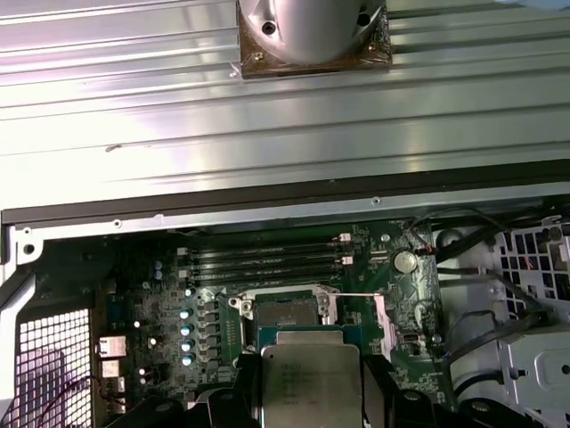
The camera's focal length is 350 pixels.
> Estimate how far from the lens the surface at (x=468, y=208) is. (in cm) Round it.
Roughly 29 cm.
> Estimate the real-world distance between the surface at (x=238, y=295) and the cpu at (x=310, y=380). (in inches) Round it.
About 7 in.
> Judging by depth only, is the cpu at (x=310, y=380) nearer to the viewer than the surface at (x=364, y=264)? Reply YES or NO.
YES
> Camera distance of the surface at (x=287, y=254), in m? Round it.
Looks like 0.33 m.
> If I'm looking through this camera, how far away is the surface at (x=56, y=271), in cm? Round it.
The camera is 22 cm from the surface at (x=56, y=271).
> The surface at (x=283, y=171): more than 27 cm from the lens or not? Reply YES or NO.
YES
